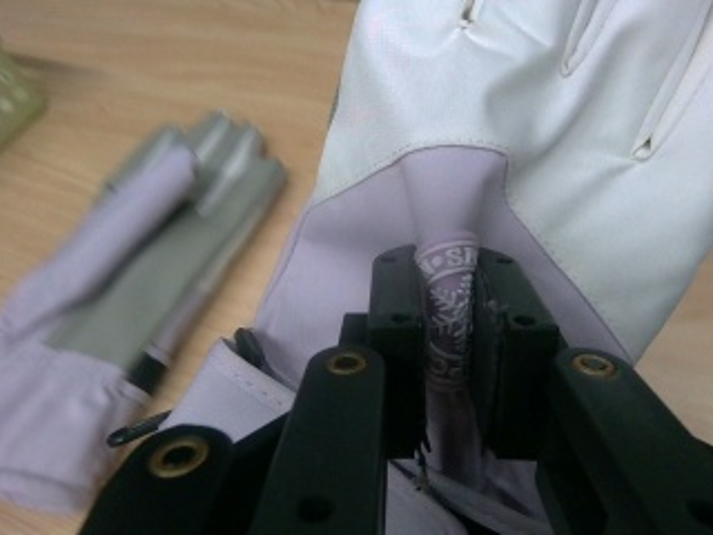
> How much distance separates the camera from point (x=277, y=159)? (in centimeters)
31.7
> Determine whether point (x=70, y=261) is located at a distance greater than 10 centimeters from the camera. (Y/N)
Y
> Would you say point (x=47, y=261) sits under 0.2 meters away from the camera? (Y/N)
N
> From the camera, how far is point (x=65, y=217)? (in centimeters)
34.7
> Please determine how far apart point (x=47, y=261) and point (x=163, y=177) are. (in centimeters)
8.0
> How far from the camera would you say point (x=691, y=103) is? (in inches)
4.7
